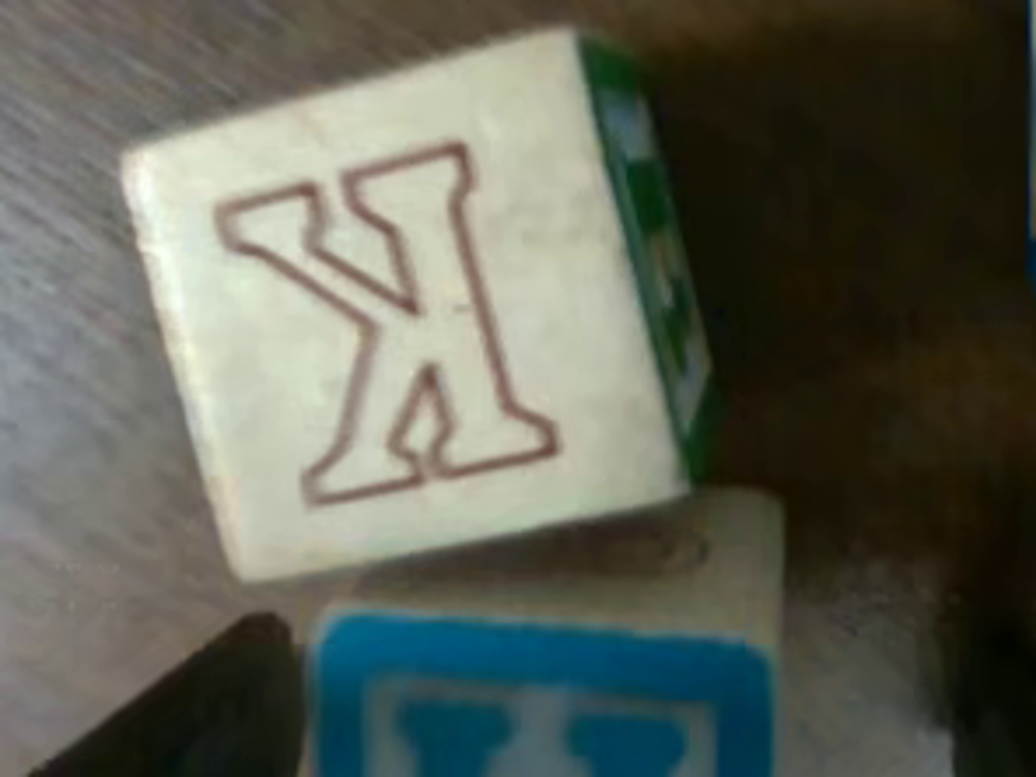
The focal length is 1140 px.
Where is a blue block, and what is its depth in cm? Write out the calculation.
Location: (544, 750)
Opposite edges: (316, 754), (771, 754)
Apparent size = 771 - 316 = 455 px
True size ≈ 2.9 cm
Distance from the camera = focal length * true size / apparent size = 1140 * 2.9 / 455 = 7.3 cm
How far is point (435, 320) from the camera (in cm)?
7.1
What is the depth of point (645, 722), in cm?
7.0
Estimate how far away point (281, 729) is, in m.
0.088
